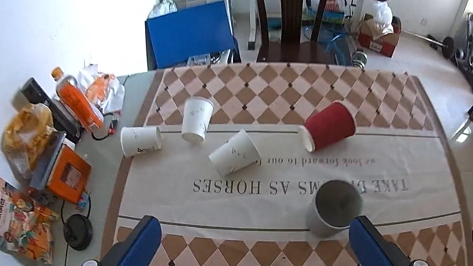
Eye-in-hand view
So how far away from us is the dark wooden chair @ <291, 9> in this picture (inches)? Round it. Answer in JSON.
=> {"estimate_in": 44}
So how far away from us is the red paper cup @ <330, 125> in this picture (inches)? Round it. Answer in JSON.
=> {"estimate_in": 18}
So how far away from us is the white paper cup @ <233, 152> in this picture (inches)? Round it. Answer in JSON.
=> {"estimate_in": 18}
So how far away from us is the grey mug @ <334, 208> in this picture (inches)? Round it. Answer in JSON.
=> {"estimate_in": 16}
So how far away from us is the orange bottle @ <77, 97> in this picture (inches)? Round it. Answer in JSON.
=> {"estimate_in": 18}
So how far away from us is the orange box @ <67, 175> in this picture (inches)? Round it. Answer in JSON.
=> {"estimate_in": 17}
